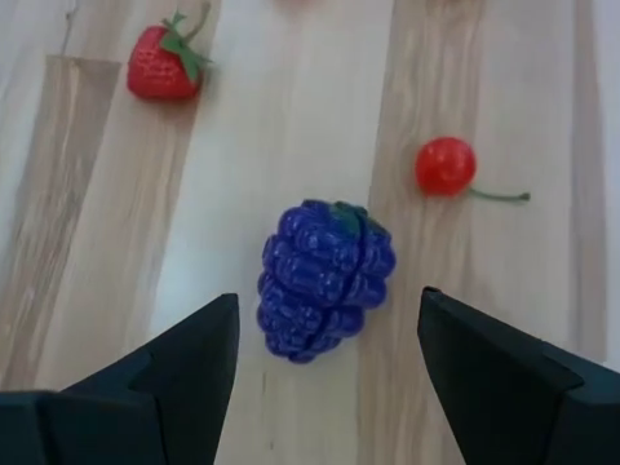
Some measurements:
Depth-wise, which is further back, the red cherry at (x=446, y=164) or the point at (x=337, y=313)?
the red cherry at (x=446, y=164)
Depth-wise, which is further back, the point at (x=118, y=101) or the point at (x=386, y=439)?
the point at (x=118, y=101)
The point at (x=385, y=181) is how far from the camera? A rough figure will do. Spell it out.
twenty centimetres
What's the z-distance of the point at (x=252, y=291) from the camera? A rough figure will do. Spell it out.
eighteen centimetres
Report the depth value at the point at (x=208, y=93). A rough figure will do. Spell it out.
twenty centimetres
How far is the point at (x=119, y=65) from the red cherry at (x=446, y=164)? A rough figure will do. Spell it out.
seventeen centimetres
